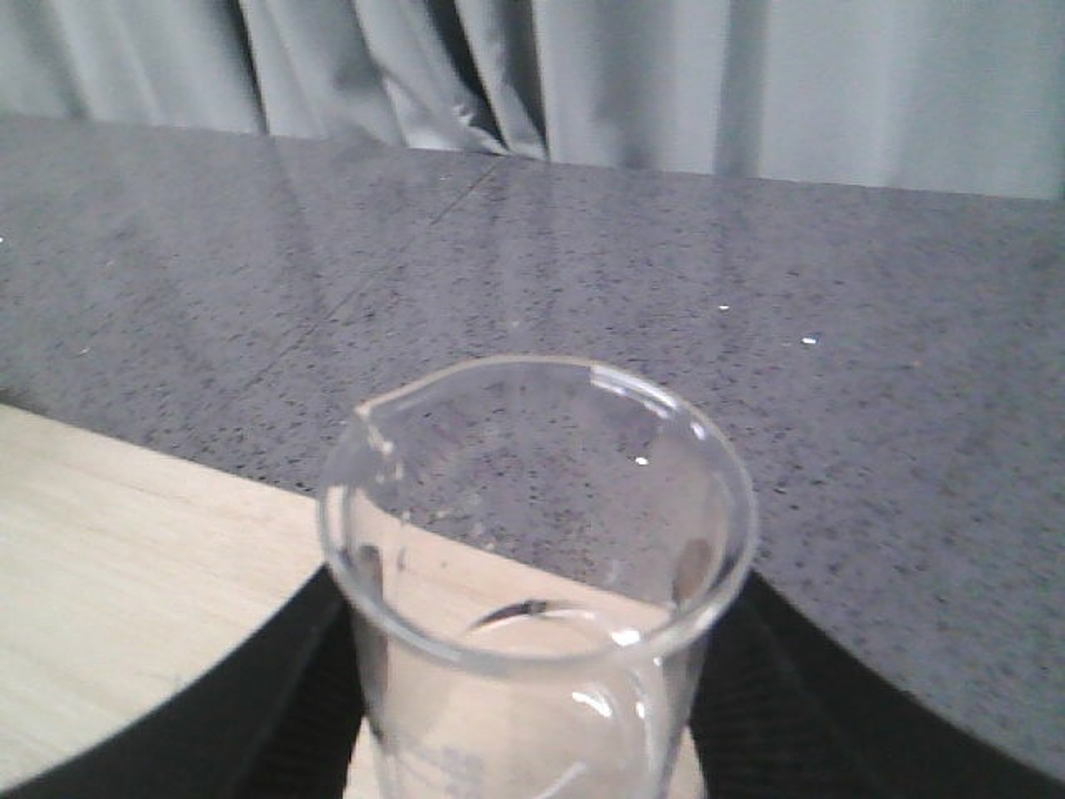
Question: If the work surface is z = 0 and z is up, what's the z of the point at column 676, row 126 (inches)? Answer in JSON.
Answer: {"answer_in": 0.9}

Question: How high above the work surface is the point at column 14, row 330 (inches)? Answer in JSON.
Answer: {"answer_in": 0.0}

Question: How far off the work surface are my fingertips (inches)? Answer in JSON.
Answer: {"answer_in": 3.9}

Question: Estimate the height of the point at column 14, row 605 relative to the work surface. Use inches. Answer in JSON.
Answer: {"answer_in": 0.7}

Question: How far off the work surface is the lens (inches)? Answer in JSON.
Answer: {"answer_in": 7.6}

